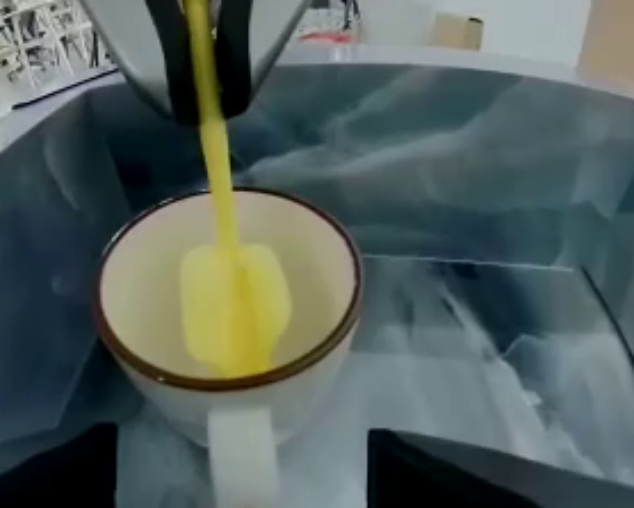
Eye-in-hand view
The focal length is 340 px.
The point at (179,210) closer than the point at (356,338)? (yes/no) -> yes
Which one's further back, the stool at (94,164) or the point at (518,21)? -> no stool in view
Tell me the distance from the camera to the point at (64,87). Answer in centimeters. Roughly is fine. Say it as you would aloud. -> sixteen centimetres
